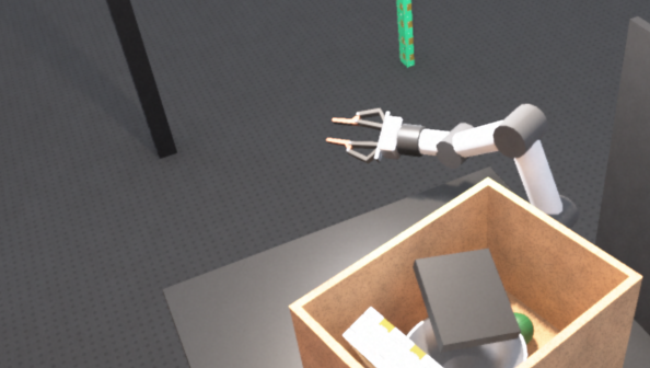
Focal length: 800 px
The range from the camera to point (355, 315) is 1.23 m.
The range from the camera to point (444, 249) is 1.29 m.
The range from the camera to point (418, 314) is 1.34 m.
The range from the camera to point (414, 217) is 1.56 m.
The range from the camera to point (371, 138) is 2.89 m.
The range from the camera to point (326, 266) is 1.49 m.
Point (548, 334) appears at a camera distance of 1.30 m.
From point (371, 138) to point (326, 266) it is 1.45 m.
